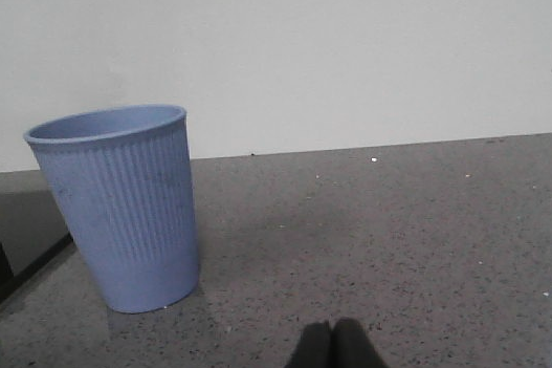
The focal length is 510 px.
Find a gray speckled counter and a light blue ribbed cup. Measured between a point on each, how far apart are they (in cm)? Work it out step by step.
Gray speckled counter: at (437, 274), depth ~ 30.8 cm
Light blue ribbed cup: at (124, 203), depth ~ 26.3 cm
Difference across the image ~ 17.4 cm
Depth difference = 30.8 - 26.3 = 4.5 cm
Distance = sqrt(difference across the image**2 + depth difference**2) = sqrt(17.4**2 + 4.5**2) = 18.0 cm
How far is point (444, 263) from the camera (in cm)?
31.9
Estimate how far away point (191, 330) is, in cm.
27.6
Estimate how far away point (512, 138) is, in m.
0.535
